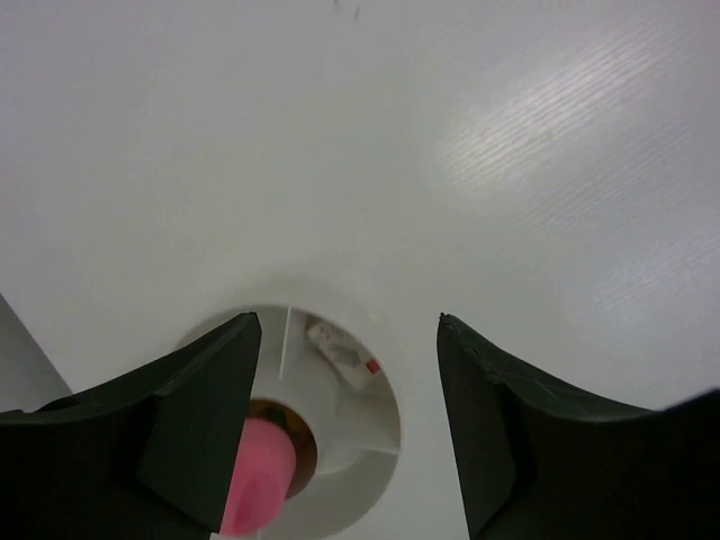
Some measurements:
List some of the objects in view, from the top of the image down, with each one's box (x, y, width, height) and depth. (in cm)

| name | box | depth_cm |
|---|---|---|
| white round divided container | [243, 306, 157, 234] | 25.3 |
| small white packet | [307, 321, 74, 69] | 29.4 |
| pink plastic object | [220, 418, 76, 118] | 19.6 |

